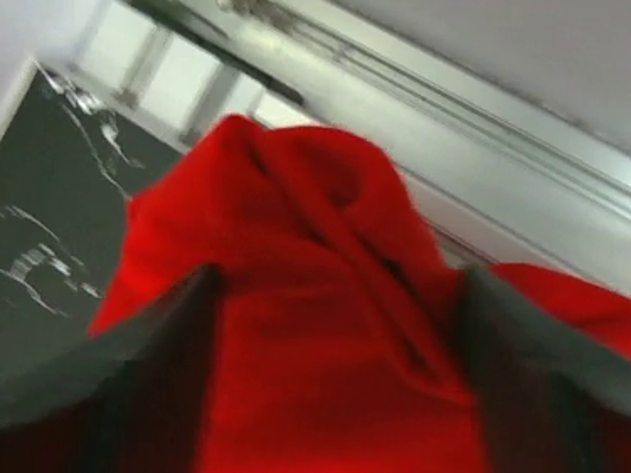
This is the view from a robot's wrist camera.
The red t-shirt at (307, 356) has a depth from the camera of 0.148 meters.
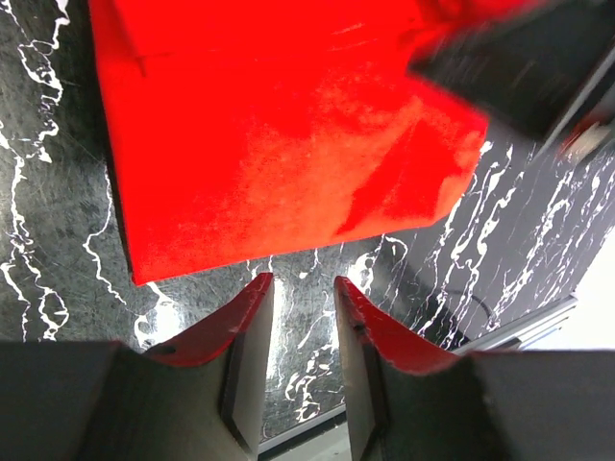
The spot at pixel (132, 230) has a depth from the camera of 0.176 meters.
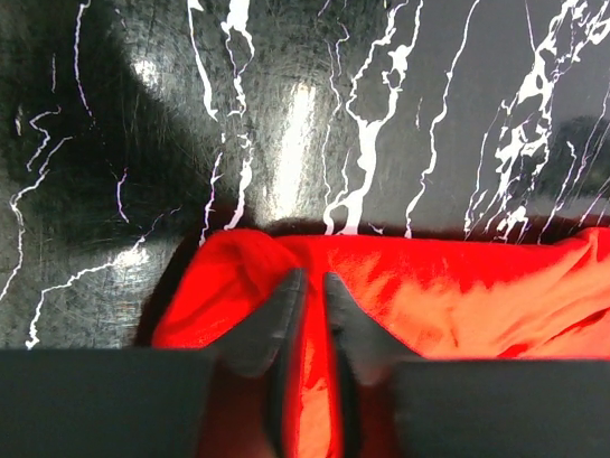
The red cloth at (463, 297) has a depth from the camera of 0.216 meters.
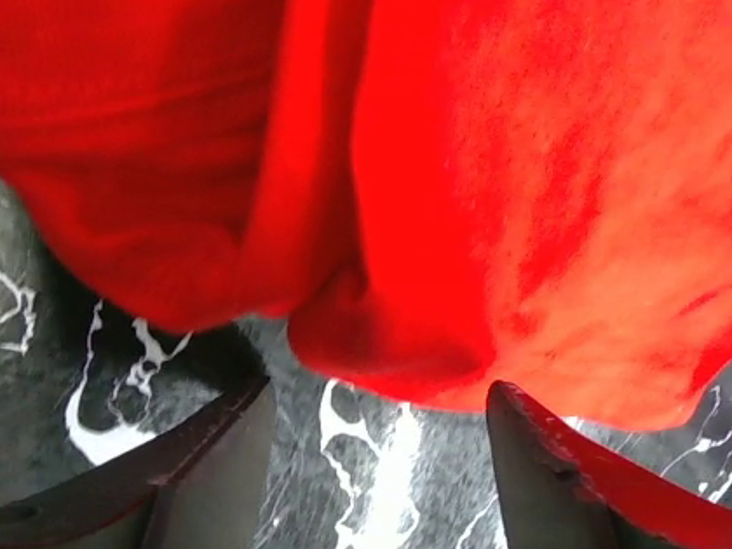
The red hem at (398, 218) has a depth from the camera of 0.118 meters.
